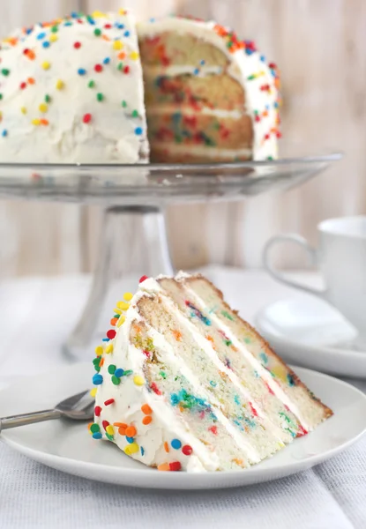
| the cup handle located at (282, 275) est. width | 30 mm. |
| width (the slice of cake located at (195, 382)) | 78 mm. |
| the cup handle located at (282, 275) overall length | 49 mm. |
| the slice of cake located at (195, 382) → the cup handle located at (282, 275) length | 215 mm. |
